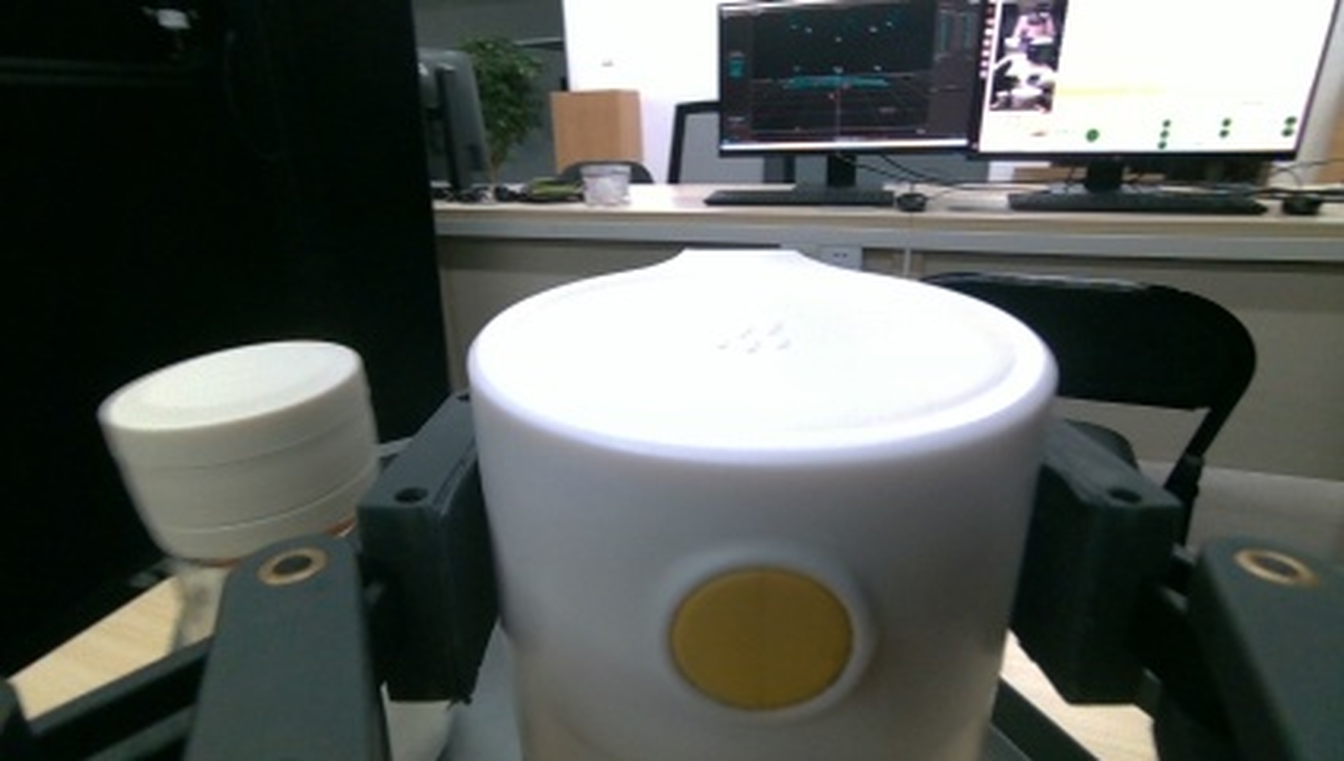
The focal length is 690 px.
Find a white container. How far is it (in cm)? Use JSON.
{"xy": [762, 413], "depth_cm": 6.2}
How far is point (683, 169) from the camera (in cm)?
235.4
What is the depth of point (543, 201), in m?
1.80
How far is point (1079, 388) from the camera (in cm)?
83.2
